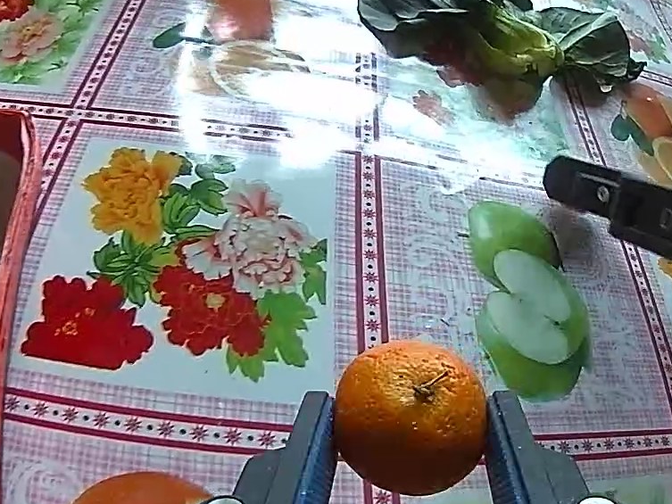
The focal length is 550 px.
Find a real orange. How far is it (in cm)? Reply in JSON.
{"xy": [408, 398], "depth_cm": 10.8}
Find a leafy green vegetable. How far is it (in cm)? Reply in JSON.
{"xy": [482, 15], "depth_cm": 27.9}
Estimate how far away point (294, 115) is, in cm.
22.2
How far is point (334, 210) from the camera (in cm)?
20.0
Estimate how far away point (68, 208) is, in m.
0.164
